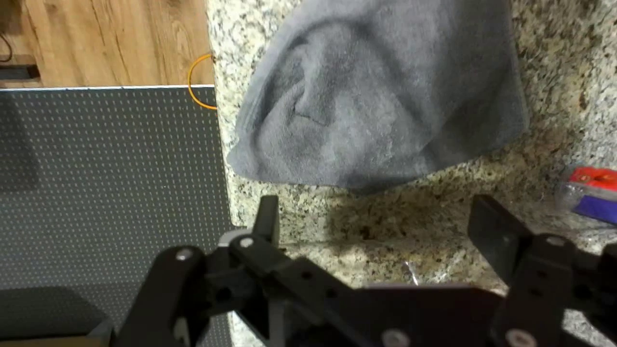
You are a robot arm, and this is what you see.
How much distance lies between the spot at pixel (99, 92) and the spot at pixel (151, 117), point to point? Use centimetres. 18.6 cm
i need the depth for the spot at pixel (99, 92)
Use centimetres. 124.4 cm
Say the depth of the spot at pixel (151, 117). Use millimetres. 1303 mm
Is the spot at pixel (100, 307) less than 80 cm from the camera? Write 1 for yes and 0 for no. 0
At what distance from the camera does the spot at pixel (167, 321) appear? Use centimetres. 8.1 cm
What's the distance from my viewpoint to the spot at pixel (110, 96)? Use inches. 49.4 in
